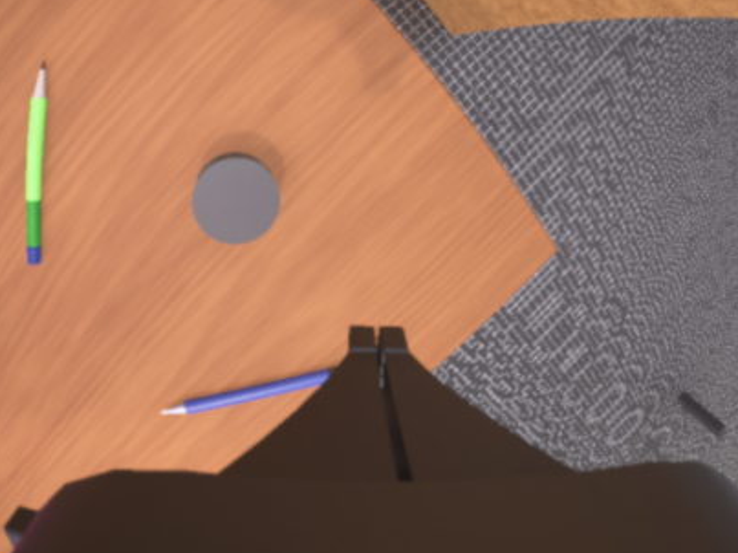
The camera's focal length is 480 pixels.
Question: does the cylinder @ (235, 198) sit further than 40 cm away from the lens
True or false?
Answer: false

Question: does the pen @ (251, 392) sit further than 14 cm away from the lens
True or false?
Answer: true

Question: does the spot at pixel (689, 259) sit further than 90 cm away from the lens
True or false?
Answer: true

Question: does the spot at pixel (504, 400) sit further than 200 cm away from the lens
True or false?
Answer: false

